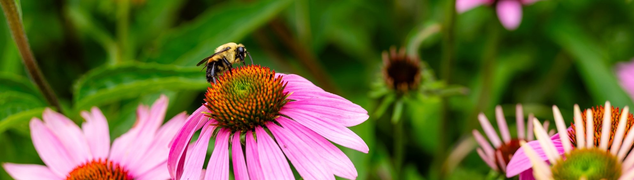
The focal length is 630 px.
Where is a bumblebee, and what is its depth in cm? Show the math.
Position in the image: (223, 59)
Endpoints: (207, 70), (245, 48)
Apparent size = √((245 - 207)² + (70 - 48)²) = 44 px
True size ≈ 1.9 cm
Distance from the camera = focal length × true size / apparent size = 630 × 1.9 / 44 = 27.2 cm
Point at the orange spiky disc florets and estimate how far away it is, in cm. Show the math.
Position in the image: (246, 97)
Endpoints: (207, 107), (285, 86)
Apparent size = √((285 - 207)² + (107 - 86)²) = 81 px
True size ≈ 3.0 cm
Distance from the camera = focal length × true size / apparent size = 630 × 3.0 / 81 = 23.3 cm
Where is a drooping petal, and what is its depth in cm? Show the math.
Position in the image: (328, 129)
Endpoints: (283, 107), (369, 149)
Apparent size = √((369 - 283)² + (149 - 107)²) = 96 px
True size ≈ 3.3 cm
Distance from the camera = focal length × true size / apparent size = 630 × 3.3 / 96 = 21.7 cm
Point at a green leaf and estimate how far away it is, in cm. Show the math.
Position in the image: (132, 82)
Endpoints: (73, 91), (203, 73)
Apparent size = √((203 - 73)² + (91 - 73)²) = 131 px
True size ≈ 5.9 cm
Distance from the camera = focal length × true size / apparent size = 630 × 5.9 / 131 = 28.4 cm
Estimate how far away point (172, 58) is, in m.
0.341
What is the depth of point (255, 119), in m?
0.233
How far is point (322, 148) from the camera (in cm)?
21.9
